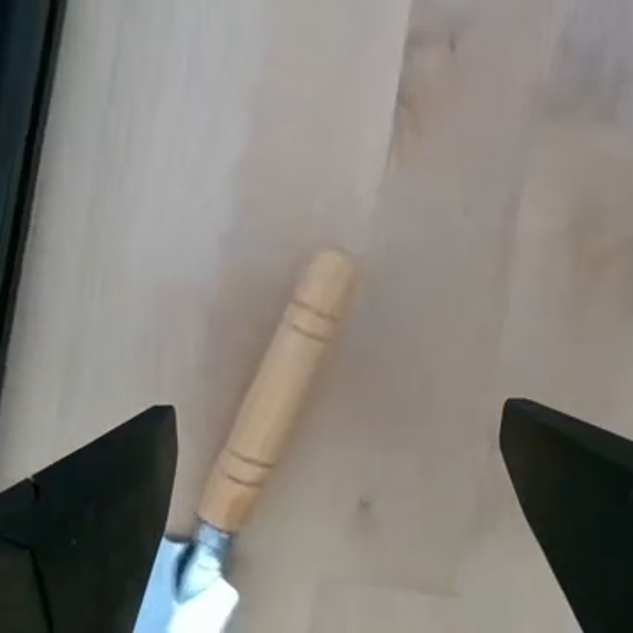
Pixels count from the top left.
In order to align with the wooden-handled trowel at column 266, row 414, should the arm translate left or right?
left
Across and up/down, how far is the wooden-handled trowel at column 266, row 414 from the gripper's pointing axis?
15 mm left; 26 mm down
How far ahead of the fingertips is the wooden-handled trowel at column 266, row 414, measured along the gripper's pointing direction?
49 mm
